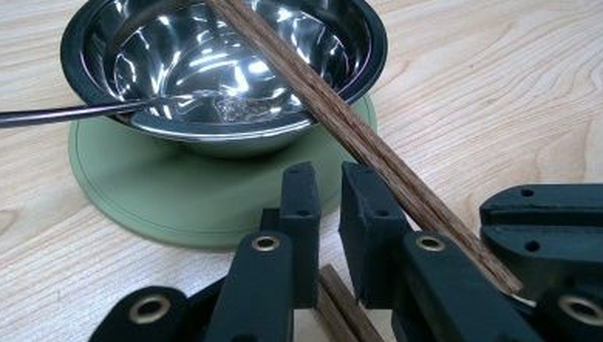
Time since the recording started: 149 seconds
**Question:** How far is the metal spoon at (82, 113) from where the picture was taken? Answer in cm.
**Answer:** Its depth is about 9.6 centimetres.

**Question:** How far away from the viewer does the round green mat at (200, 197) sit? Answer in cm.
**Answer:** It's about 14.9 centimetres away.

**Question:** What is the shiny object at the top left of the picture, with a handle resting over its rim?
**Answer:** A metal bowl.

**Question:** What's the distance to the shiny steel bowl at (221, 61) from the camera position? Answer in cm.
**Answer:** Roughly 18.0 centimetres from the viewpoint.

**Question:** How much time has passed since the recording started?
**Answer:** 149 seconds have passed since the recording started.

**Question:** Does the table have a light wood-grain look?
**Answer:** Yes, it does.

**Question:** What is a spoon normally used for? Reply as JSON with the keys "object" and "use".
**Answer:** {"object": "spoon", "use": "scooping, stirring or eating food"}

